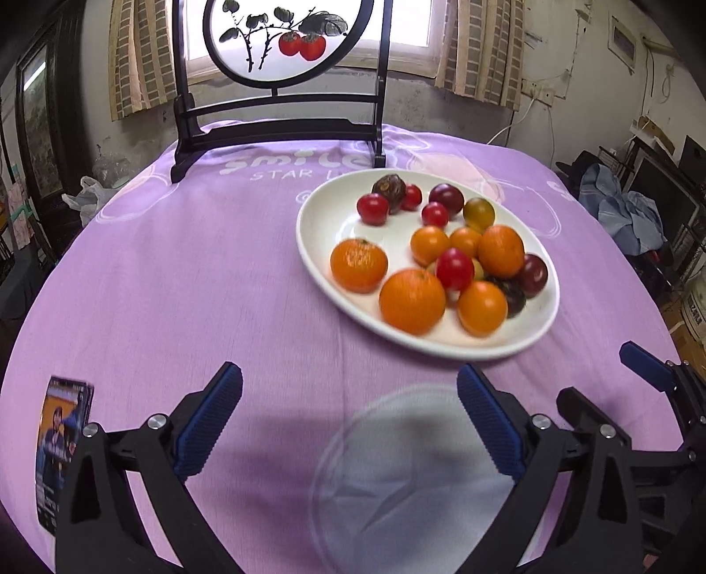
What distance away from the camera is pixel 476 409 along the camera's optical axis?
3.53 inches

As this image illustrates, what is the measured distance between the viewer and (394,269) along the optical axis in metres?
0.232

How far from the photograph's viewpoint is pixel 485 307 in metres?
0.170

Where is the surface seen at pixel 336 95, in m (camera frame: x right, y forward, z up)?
(-0.020, 0.345, 0.306)

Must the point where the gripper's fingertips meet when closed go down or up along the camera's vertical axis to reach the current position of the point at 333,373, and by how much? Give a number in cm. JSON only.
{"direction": "down", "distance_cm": 1.9}

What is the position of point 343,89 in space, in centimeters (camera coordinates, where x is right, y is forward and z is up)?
(-2.1, 81.3, 75.0)

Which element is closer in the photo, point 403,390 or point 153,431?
point 153,431

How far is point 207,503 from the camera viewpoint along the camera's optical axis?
4.20 inches

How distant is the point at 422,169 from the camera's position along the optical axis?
1.248 ft

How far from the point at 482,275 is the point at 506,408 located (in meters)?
0.148

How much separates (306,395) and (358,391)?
0.107 ft

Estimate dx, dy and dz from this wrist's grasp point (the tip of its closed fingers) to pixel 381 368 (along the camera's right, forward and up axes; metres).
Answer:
(0.022, 0.046, -0.018)

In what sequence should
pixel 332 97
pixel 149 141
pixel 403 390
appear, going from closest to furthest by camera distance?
pixel 403 390 → pixel 332 97 → pixel 149 141

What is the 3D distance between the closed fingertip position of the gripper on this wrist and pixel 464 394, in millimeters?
58

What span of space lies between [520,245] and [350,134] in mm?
334

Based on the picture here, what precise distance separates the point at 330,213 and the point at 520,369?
22.2 cm

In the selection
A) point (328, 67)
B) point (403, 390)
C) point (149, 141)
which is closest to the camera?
point (403, 390)

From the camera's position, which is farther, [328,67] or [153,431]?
[328,67]

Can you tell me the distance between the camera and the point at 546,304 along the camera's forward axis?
191 millimetres

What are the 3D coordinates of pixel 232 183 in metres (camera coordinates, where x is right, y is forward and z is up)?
(-0.160, 0.328, 0.148)

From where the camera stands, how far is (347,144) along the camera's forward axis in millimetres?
435

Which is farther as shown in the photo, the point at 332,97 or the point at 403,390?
the point at 332,97

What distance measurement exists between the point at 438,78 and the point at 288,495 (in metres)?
1.064

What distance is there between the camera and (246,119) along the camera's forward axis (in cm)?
87.0

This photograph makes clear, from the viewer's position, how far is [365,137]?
15.74 inches

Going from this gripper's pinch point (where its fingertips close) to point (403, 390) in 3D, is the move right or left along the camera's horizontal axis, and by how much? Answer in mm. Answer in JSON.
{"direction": "right", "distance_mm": 36}

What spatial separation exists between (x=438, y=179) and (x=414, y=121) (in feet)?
2.652
